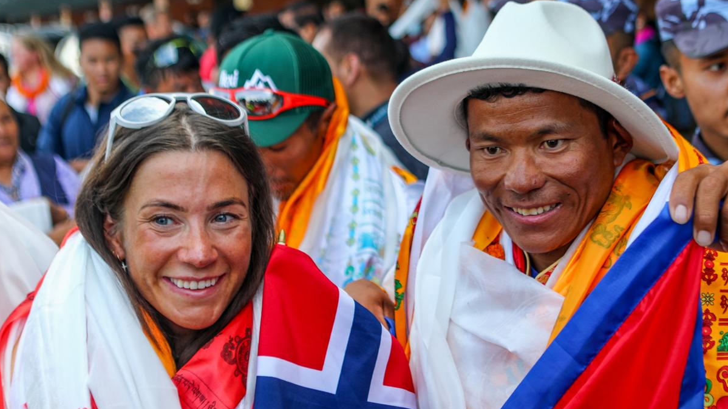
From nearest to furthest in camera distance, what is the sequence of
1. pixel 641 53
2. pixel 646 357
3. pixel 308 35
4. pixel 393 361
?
1. pixel 646 357
2. pixel 393 361
3. pixel 641 53
4. pixel 308 35

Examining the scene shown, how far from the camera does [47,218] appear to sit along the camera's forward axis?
3.47 metres

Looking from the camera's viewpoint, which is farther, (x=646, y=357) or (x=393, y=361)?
(x=393, y=361)

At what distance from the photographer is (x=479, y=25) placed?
31.5ft

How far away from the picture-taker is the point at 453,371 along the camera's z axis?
6.88 ft

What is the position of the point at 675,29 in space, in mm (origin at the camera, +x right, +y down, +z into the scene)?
(1199, -675, 2987)

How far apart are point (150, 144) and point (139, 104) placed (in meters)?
0.17

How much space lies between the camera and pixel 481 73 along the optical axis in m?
2.08

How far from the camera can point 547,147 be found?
208 centimetres

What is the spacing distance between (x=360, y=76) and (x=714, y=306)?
2849 millimetres

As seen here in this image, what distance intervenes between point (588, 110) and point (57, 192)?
9.99 feet

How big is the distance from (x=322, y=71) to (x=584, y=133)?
4.78 ft

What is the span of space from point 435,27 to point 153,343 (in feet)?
24.7

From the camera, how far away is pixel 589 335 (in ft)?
6.16

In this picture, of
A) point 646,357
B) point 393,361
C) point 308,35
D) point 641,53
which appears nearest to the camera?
point 646,357

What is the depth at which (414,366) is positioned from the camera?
88.8 inches

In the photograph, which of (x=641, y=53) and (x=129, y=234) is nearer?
(x=129, y=234)

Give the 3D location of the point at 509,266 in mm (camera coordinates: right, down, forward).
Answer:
(409, 174, 2191)

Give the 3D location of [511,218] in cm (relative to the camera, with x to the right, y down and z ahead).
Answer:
(41, 4, 217)

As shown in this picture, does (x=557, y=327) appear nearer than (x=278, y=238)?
Yes

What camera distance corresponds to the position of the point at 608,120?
2151 millimetres

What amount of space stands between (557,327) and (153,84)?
3.65 meters

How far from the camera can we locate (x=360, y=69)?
4.38 metres
